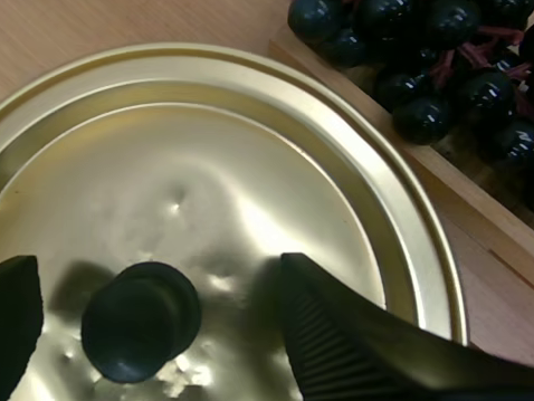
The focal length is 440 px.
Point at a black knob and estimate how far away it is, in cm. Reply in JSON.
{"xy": [139, 321], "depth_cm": 9.9}
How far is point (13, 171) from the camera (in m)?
0.14
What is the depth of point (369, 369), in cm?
6.7
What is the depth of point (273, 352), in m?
0.12
